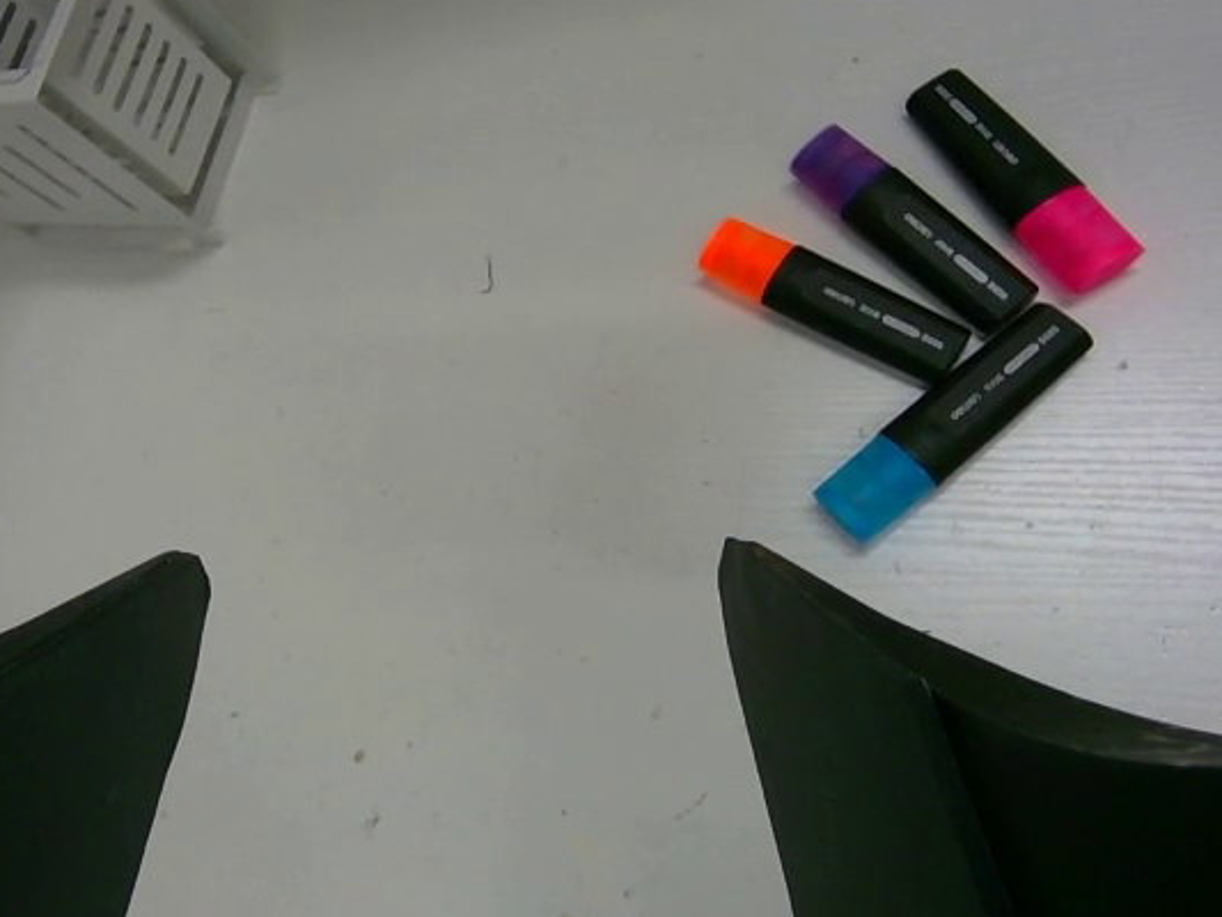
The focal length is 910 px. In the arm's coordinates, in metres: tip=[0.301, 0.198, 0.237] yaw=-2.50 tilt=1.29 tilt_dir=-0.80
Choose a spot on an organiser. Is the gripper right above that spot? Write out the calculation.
Organiser: at (42, 88)
Where the gripper would land: (725, 703)
Offset right in the image ~ -0.248 m
Offset up in the image ~ 0.269 m
Image right, in the arm's axes = (cos(yaw), sin(yaw)) = (cos(-2.50), sin(-2.50)) = (-0.801, -0.598)
Image up, in the arm's axes = (-sin(yaw), cos(yaw)) = (0.598, -0.801)
Move = offset right * image right + offset up * image up = -0.248 * (-0.801, -0.598) + 0.269 * (0.598, -0.801) = (0.360, -0.067) m
New position = tip + move = (0.301, 0.198) + (0.360, -0.067) = (0.661, 0.131) m
Length of the move = sqrt(0.360**2 + (-0.067)**2) = 0.366 m
Lined up (within 0.02 m)? 0.366 >= 0.02, so no
